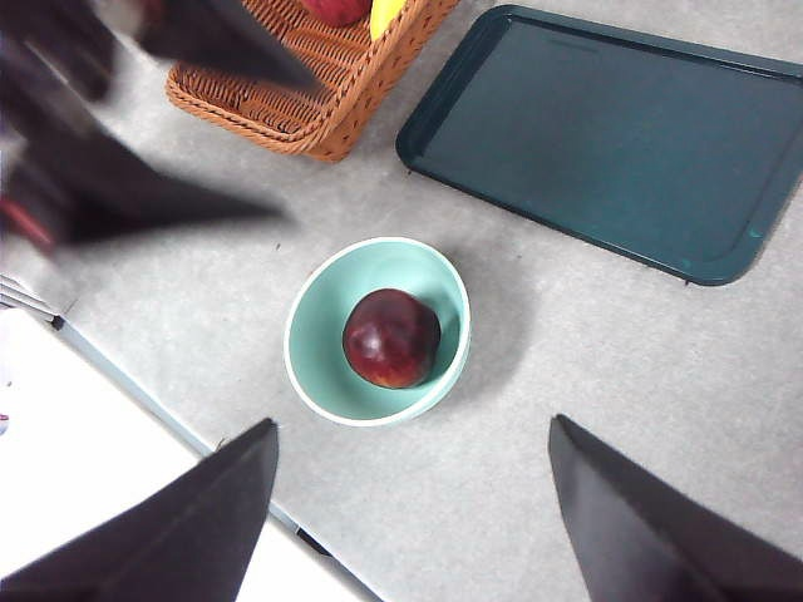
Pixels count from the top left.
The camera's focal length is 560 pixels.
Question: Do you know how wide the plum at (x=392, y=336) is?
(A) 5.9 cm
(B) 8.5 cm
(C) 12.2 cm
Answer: A

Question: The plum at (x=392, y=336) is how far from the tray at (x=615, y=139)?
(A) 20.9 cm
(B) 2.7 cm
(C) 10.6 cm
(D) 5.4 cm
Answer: A

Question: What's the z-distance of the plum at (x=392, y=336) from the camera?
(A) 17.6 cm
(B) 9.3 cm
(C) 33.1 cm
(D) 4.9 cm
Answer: C

